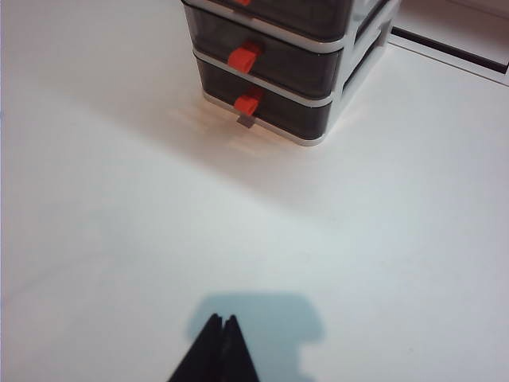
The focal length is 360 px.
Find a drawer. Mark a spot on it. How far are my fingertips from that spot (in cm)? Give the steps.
Where the fingertips would meet: pixel (225, 330), depth ≈ 9.6 cm
Drawer: pixel (303, 121), depth ≈ 29.9 cm
Forward = object depth - fingertip depth = 29.9 - 9.6 = 20.3 cm
Right of the fingertips ≈ 4.6 cm
Down from the fingertips ≈ -9.4 cm
Total distance = sqrt(forward^2 + right^2 + down^2) = sqrt(20.3^2 + 4.6^2 + (-9.4)^2) = 22.8 cm
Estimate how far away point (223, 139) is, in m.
0.33
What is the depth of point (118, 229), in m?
0.28
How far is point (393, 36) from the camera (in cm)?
39.8
